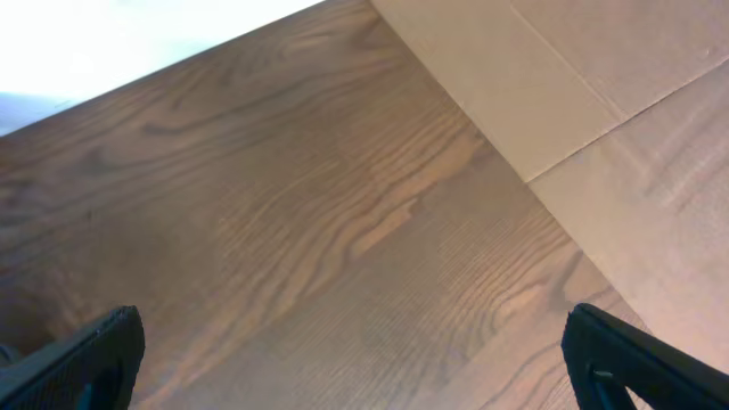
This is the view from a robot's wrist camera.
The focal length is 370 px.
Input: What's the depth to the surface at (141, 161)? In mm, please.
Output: 445 mm
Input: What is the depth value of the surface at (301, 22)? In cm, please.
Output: 55.5 cm
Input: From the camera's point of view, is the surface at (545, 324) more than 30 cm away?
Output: yes
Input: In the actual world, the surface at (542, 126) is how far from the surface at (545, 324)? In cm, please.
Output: 29.2 cm
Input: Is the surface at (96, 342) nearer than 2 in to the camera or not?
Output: no
